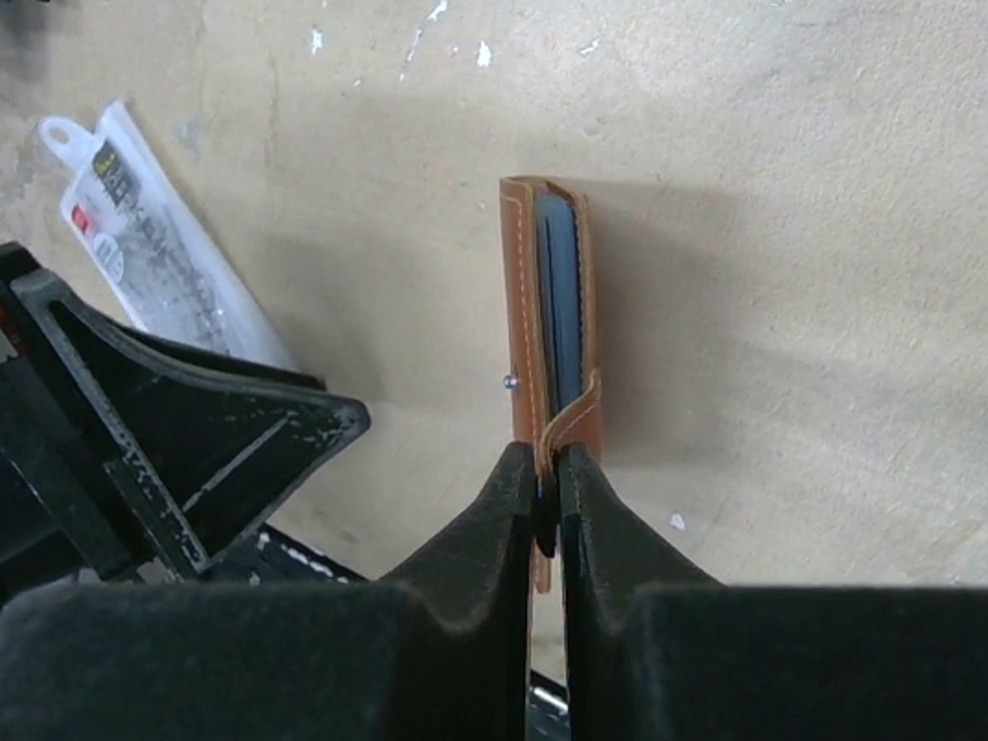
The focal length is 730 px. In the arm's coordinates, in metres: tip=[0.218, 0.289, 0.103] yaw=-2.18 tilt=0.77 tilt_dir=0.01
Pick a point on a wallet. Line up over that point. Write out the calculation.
Wallet: at (552, 380)
Spot straight below the gripper: (694, 356)
Gap right in the picture ~ -0.003 m
Gap up in the picture ~ 0.014 m, ignoring height (the point only appears below the landing spot because of the viewpoint)
Picture right, in the arm's axes = (cos(yaw), sin(yaw)) = (cos(-2.18), sin(-2.18)) = (-0.572, -0.820)
Picture up, in the arm's axes = (-sin(yaw), cos(yaw)) = (0.820, -0.572)
Move = gap right * picture right + gap up * picture up = -0.003 * (-0.572, -0.820) + 0.014 * (0.820, -0.572) = (0.013, -0.006) m
Target = tip + move = (0.218, 0.289) + (0.013, -0.006) = (0.231, 0.283) m
Distance to move = sqrt(0.013**2 + (-0.006)**2) = 0.014 m
Lined up before moving (within 0.02 m)? 0.014 < 0.02, so yes
